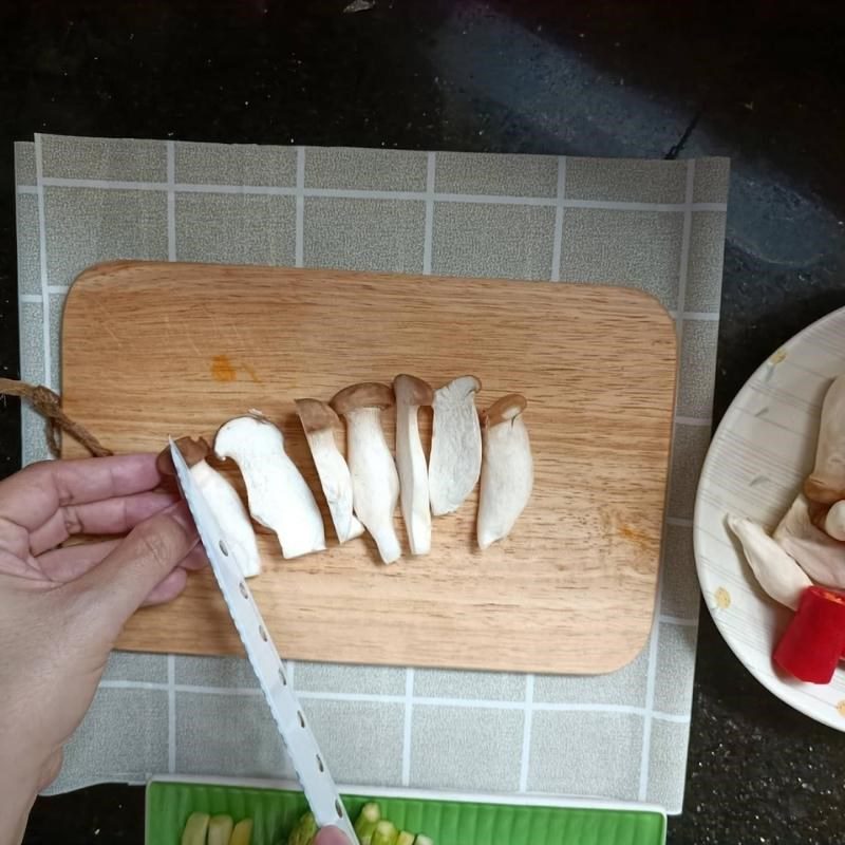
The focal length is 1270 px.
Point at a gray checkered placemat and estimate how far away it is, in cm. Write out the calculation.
Location: (438, 241)
Edges: (301, 151), (518, 801)
Apparent size = sqrt((518 - 301)**2 + (801 - 151)**2) = 685 px
Physical size ~ 35.2 cm
Depth = focal length * physical size / apparent size = 1270 * 35.2 / 685 = 65.3 cm
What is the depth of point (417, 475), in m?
0.640
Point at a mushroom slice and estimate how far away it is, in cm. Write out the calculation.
Location: (412, 459)
Edges: (408, 375), (418, 552)
Apparent size = sqrt((418 - 408)**2 + (552 - 375)**2) = 177 px
Physical size ~ 9.0 cm
Depth = focal length * physical size / apparent size = 1270 * 9.0 / 177 = 64.6 cm
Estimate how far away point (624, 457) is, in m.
0.653
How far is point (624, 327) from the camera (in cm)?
64.8
